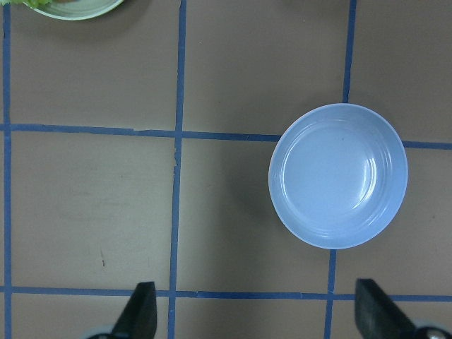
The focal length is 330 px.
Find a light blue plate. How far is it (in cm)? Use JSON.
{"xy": [337, 174], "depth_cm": 48.6}
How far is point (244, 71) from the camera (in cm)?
47.4
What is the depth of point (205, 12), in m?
0.47
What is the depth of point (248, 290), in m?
0.50
